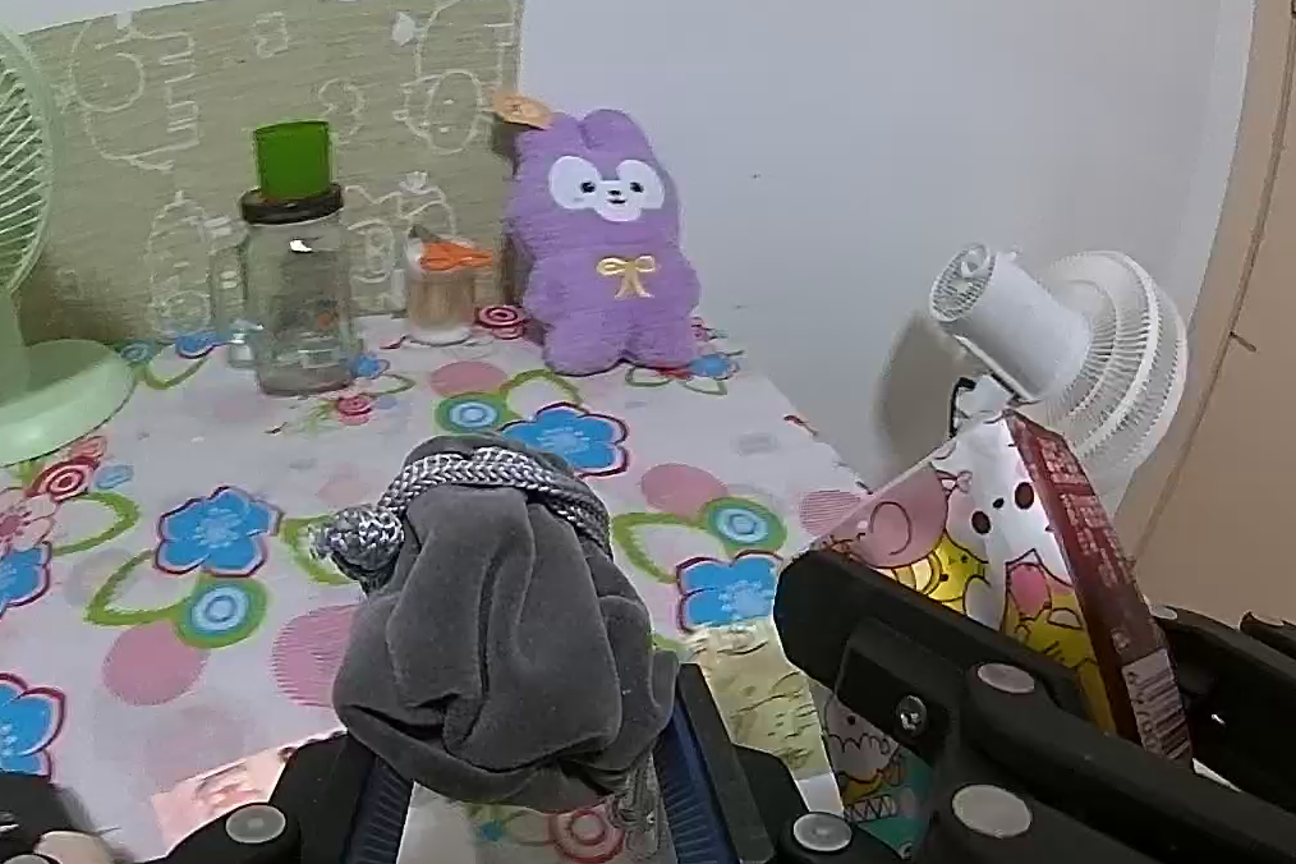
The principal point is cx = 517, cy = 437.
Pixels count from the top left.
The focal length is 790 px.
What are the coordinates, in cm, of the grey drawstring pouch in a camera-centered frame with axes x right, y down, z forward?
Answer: (-0.3, 2.4, 9.1)
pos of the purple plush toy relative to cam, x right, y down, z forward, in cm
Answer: (5.7, -13.3, 55.1)
